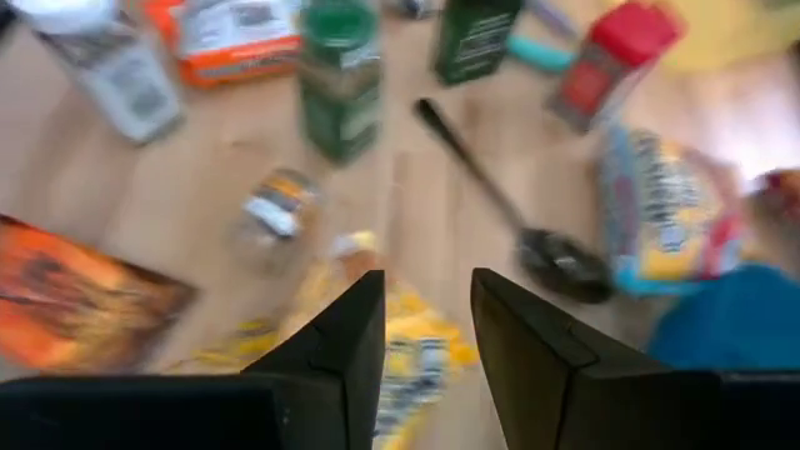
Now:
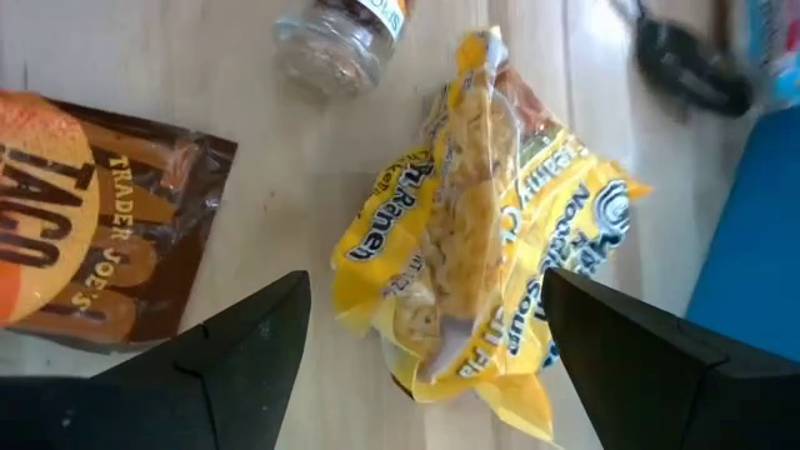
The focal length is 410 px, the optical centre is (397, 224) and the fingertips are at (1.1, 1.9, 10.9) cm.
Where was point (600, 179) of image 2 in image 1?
[418, 333]
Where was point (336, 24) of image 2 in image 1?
[254, 230]
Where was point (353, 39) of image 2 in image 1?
[262, 237]
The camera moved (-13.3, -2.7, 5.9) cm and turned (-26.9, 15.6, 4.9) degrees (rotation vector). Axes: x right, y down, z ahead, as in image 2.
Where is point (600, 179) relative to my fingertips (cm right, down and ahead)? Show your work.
Match in image 1: (418, 333)
Lens distortion: small
With the camera's turn undone = (418, 333) rotated by (26.9, -15.6, -4.9) degrees = (304, 139)
Parallax in x = 304 − 600 = -296 px
Pixels from centre = 304 − 397 = -93 px
Depth = (focal length × move right − pixels from centre × move ahead) ÷ parallax = (410 × (-13.3) − (-93) × 5.9) ÷ (-296) = (-5453 − (-548.7)) ÷ (-296) = -4904.3 ÷ (-296) = 16.6 cm
Right of the camera = (x − centre x) × depth ÷ focal length = (600 − 397) × 16.6 ÷ 410 = 8.2 cm
Down from the camera = (y − centre y) × depth ÷ focal length = (179 − 224) × 16.6 ÷ 410 = -1.8 cm
Offset = (right, down, depth) − fingertips = (8.2, -1.8, 16.6) − (1.1, 1.9, 10.9) = (7.1, -3.7, 5.7) cm
Between the fingers? no
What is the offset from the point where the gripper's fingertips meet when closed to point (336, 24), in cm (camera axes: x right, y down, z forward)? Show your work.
Match in image 1: (254, 230)
Lens distortion: small
With the camera's turn undone = (254, 230) rotated by (26.9, -15.6, -4.9) degrees = (75, 28)
Parallax in x = 75 − 336 = -261 px
Pixels from centre = 75 − 397 = -322 px
Depth = (focal length × move right − pixels from centre × move ahead) ÷ parallax = (410 × (-13.3) − (-322) × 5.9) ÷ (-261) = (-5453 − (-1899.8)) ÷ (-261) = -3553.2 ÷ (-261) = 13.6 cm
Right of the camera = (x − centre x) × depth ÷ focal length = (336 − 397) × 13.6 ÷ 410 = -2.0 cm
Down from the camera = (y − centre y) × depth ÷ focal length = (24 − 224) × 13.6 ÷ 410 = -6.6 cm
Offset = (right, down, depth) − fingertips = (-2.0, -6.6, 13.6) − (1.1, 1.9, 10.9) = (-3.1, -8.5, 2.7) cm
Between the fingers? no
